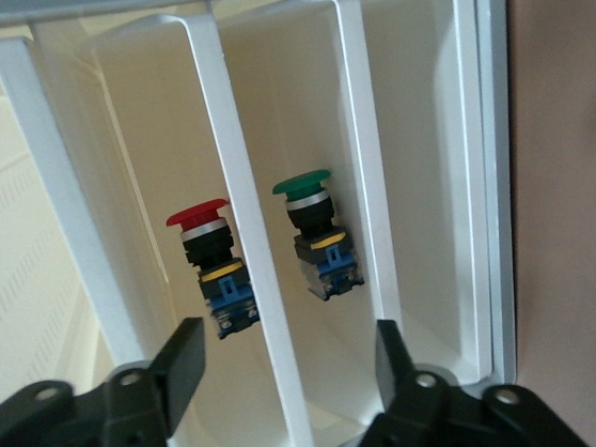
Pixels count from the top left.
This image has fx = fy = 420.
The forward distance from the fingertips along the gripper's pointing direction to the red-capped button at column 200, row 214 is 8.8 cm.
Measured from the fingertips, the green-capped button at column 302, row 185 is 11.5 cm away.
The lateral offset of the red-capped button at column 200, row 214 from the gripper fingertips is 5.8 cm to the left.
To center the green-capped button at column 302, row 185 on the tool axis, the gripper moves 0.3 cm to the right and 6.0 cm up.
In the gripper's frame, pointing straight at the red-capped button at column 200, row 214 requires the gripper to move up.
